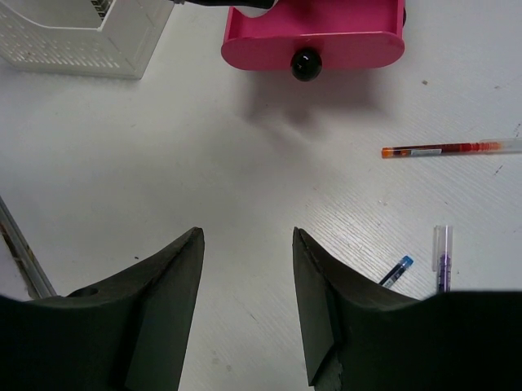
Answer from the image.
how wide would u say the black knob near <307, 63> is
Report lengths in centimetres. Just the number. 2.9
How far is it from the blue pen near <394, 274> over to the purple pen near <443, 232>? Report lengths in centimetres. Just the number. 6.5
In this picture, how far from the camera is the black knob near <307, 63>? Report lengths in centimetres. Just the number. 30.1
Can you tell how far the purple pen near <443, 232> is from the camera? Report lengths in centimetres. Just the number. 30.8
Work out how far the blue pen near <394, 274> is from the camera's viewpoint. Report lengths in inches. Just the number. 11.8
